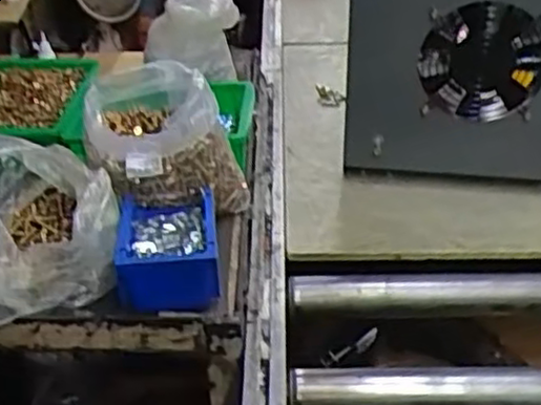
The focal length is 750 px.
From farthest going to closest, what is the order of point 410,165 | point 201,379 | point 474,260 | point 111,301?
point 201,379 → point 410,165 → point 474,260 → point 111,301

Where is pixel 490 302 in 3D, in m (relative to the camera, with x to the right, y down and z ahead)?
(0.242, 0.111, 0.837)

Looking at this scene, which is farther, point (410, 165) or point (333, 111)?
point (333, 111)

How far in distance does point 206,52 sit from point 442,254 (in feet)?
1.474

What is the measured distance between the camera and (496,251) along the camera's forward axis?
2.872ft

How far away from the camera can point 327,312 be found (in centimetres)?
85.7

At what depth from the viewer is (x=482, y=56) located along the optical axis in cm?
88.7

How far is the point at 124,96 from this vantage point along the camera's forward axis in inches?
36.44

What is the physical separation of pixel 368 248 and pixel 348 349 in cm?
19.4

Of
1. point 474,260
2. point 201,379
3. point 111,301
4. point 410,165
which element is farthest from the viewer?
point 201,379

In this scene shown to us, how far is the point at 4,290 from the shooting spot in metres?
0.739

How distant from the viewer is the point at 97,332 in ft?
2.464

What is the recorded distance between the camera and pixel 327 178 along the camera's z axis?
100.0 cm

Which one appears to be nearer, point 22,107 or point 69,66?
point 22,107

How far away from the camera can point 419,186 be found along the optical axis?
0.976 metres

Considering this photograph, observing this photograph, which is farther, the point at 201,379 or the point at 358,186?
the point at 201,379

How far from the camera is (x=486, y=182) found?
97.0 centimetres

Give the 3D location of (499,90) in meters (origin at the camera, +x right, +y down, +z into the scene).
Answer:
(0.277, -0.135, 0.918)

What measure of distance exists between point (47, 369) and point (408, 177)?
607mm

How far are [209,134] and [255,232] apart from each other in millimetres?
144

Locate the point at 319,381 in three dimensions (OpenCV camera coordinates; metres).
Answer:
(0.048, 0.175, 0.734)

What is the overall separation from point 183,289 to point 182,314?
0.030 meters

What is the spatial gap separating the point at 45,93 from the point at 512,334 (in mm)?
706
